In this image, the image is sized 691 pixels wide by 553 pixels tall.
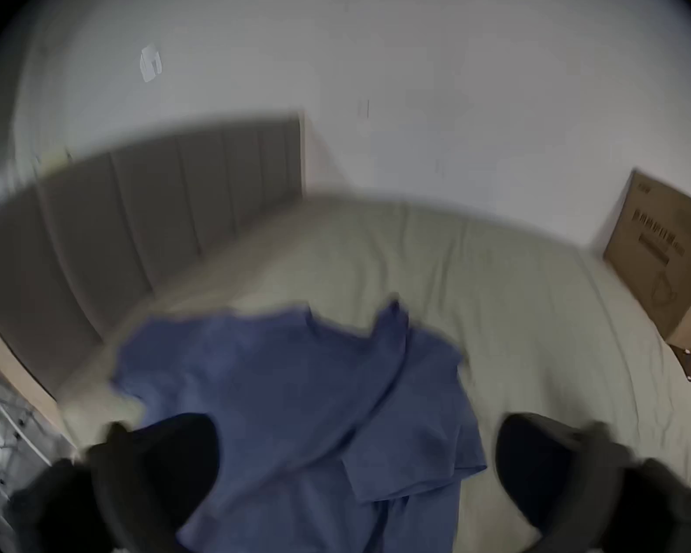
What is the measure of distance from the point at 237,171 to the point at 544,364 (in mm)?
842

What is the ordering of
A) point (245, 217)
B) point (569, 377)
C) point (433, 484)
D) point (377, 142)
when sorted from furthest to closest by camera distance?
1. point (377, 142)
2. point (245, 217)
3. point (569, 377)
4. point (433, 484)

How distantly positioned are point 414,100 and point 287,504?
112.8 cm

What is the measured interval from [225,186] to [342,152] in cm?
55.5

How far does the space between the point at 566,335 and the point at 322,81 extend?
115.5 cm

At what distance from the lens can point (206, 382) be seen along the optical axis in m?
0.267

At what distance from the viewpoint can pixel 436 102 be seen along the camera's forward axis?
76.0cm

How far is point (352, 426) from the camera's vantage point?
224mm

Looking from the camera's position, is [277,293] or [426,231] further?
[426,231]

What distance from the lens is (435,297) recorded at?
0.442 meters

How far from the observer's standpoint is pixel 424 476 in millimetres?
171

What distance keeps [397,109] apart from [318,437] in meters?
1.040

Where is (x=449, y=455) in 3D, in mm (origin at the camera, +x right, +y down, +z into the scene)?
(102, 174, 187)

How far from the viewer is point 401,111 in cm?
82.0

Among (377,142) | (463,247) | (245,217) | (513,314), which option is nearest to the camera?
(513,314)

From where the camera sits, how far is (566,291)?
48.1 cm

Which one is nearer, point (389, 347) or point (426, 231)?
point (389, 347)

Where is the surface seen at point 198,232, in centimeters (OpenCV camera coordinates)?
(-36.7, -11.5, 55.0)

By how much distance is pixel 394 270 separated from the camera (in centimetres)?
51.1

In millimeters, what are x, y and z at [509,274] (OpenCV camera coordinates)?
(401, -12, 524)

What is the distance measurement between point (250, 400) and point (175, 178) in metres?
0.487

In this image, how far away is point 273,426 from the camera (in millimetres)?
224

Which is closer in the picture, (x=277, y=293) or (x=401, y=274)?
(x=277, y=293)
